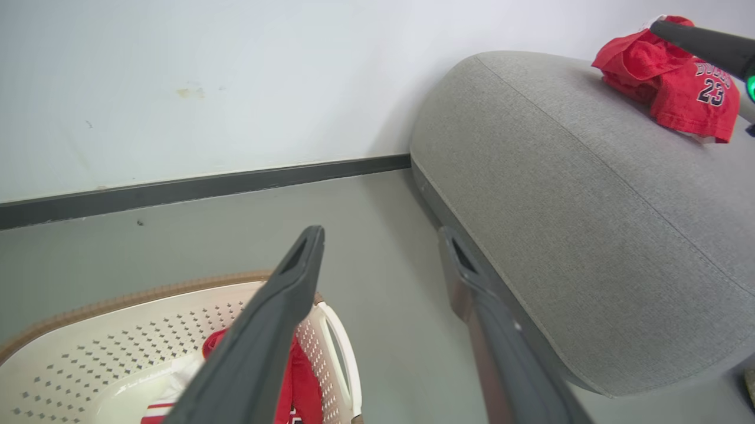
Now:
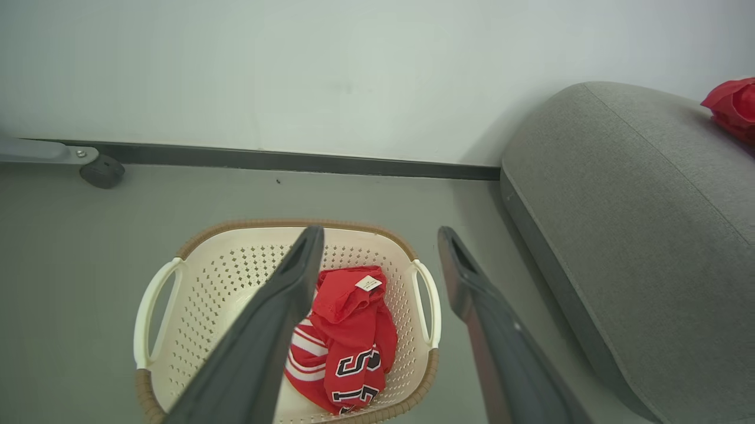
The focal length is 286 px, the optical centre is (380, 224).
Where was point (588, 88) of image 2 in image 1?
[480, 60]
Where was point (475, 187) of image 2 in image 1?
[389, 179]
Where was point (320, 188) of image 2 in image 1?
[202, 218]
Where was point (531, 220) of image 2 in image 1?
[447, 210]
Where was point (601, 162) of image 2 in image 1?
[506, 143]
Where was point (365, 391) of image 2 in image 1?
out of view
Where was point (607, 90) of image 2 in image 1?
[500, 60]
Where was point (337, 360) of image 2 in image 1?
out of view
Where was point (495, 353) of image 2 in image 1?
on the gripper
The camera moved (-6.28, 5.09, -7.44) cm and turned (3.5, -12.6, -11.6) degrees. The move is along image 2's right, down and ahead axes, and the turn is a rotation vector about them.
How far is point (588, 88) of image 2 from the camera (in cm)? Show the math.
In image 1: (480, 60)
Lens distortion: small
Without the rotation = (480, 60) rotated by (-3.5, 12.6, 11.6) degrees = (586, 96)
Disparity in y = 96 - 88 = 8 px, too small to triangulate
Estimated depth ≈ 50.4 cm
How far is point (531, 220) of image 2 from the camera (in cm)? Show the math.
In image 1: (447, 210)
Lens distortion: small
Without the rotation = (447, 210) rotated by (-3.5, 12.6, 11.6) degrees = (518, 249)
Disparity in y = 249 - 220 = 29 px
Pixels from centre = 249 - 224 = 25 px
Depth = (focal length × move down - pixels from centre × move ahead) / disparity = (286 × 5.09 - 25 × (-7.44)) / 29 = (1455.74 - (-186)) / 29 = 1641.74 / 29 = 56.6 cm
